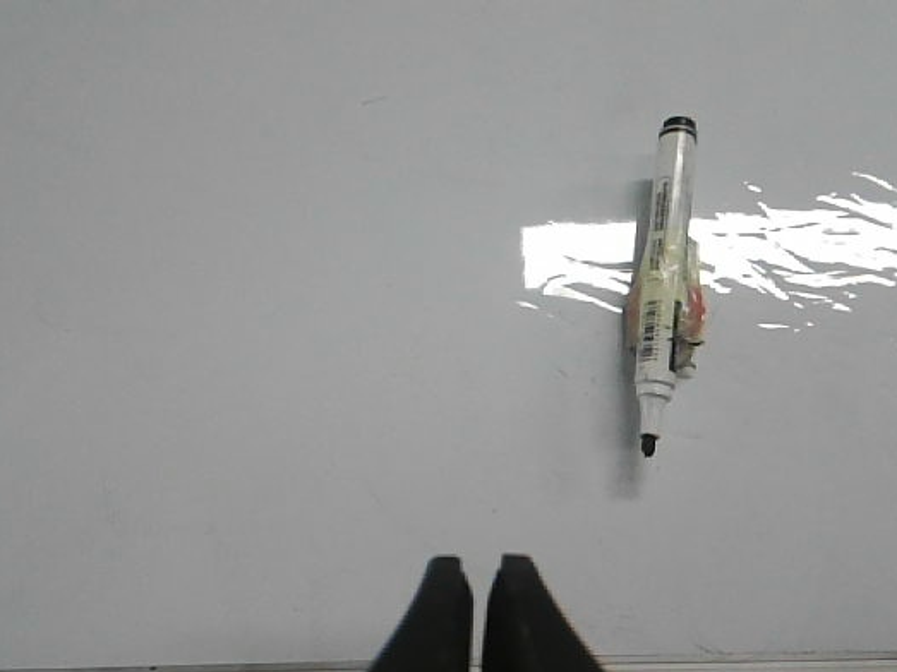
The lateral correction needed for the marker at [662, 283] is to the right.
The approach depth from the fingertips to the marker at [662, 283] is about 202 millimetres.
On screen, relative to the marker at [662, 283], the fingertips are lower.
